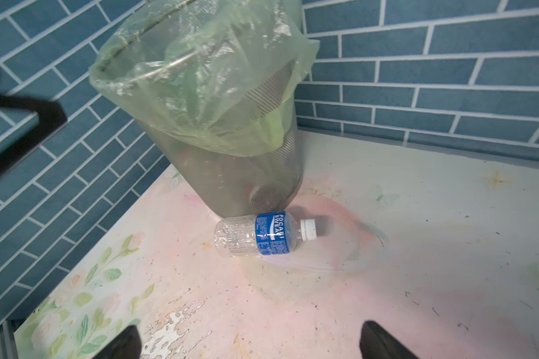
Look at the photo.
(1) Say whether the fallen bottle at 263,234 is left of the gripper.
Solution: No.
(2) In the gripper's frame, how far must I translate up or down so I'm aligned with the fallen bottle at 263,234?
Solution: 0.098 meters down.
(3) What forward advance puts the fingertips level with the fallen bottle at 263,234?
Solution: 0.220 meters.
